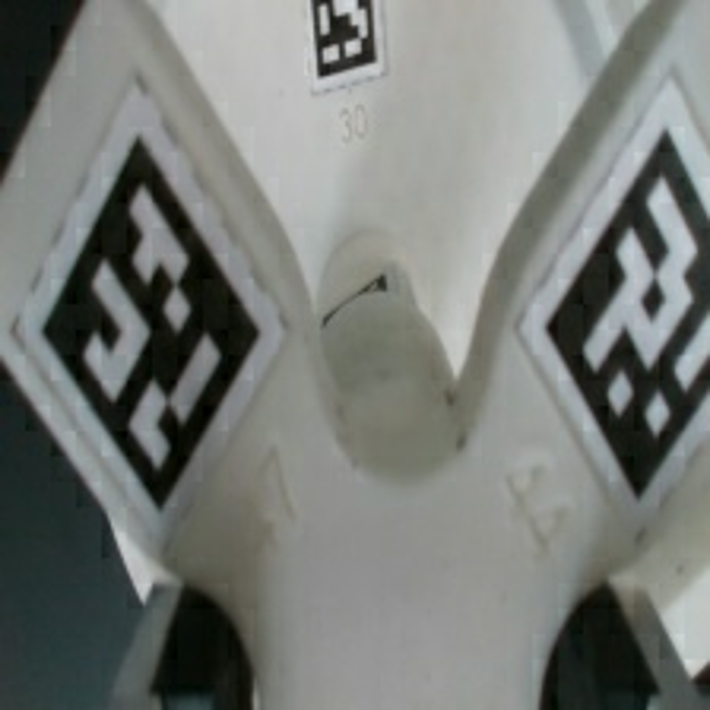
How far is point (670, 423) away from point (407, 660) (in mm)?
41

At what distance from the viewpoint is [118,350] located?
62mm

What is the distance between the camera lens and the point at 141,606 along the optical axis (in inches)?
8.06

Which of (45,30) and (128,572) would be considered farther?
(128,572)

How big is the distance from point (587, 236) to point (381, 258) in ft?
0.374

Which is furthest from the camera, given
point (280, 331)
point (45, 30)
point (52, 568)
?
point (52, 568)

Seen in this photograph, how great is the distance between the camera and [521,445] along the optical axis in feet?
0.222

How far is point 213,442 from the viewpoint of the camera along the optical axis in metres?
0.066

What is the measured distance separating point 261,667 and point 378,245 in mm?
112

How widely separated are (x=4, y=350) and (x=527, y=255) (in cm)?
6.5

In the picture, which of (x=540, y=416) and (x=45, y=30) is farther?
(x=45, y=30)

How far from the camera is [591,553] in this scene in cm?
7.1

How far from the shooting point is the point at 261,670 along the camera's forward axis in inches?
2.99

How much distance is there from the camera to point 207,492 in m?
0.068

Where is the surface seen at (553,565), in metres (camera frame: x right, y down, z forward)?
(0.028, 0.017, 0.072)

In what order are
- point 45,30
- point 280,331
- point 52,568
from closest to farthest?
point 280,331 < point 45,30 < point 52,568

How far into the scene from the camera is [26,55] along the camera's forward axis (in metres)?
0.170

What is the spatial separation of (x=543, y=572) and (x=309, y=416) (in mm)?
36

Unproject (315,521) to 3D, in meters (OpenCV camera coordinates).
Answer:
(-0.006, 0.014, 0.071)

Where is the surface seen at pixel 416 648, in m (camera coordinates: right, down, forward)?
(0.009, 0.025, 0.075)

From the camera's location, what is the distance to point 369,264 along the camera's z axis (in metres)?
0.168

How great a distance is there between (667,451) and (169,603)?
71mm
